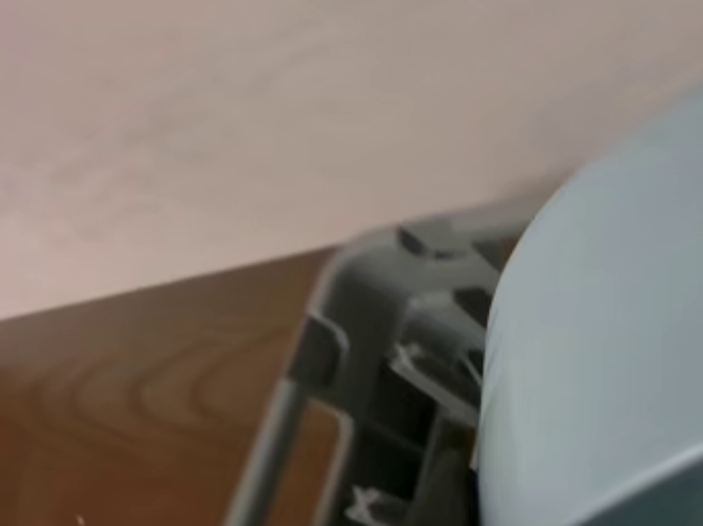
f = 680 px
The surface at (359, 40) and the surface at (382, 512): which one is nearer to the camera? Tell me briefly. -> Closer: the surface at (382, 512)
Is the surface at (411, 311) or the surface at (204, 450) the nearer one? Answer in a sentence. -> That's the surface at (411, 311).
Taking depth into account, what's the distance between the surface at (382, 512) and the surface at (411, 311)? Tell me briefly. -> Roughly 109mm in a straight line.
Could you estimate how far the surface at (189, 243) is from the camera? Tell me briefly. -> About 566mm.
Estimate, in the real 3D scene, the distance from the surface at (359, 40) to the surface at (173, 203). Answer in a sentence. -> My estimate is 246mm.
